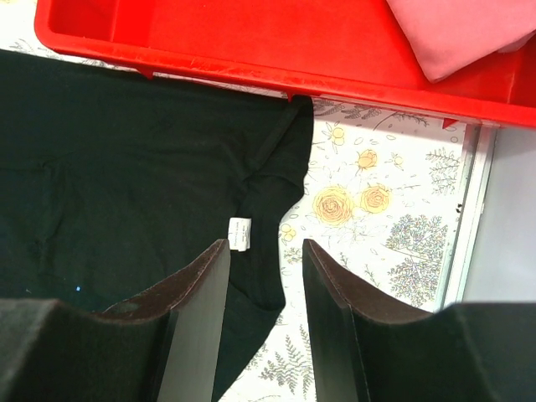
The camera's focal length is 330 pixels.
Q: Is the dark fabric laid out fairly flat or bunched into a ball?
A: Laid out fairly flat
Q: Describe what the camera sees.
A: A dark piece of fabric with a small white tag lies on a white surface printed with yellow flowers and fern-like leaves. A red plastic tray or bin runs along the top, with a pink cloth in its right corner. Two dark gripper fingers reach in from the bottom, and a pale strip and grey area are on the right.
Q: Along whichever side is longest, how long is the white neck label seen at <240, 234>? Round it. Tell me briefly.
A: Probably 3 cm.
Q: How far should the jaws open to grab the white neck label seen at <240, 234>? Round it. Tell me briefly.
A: 2 cm or so.
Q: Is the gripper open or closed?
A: Open
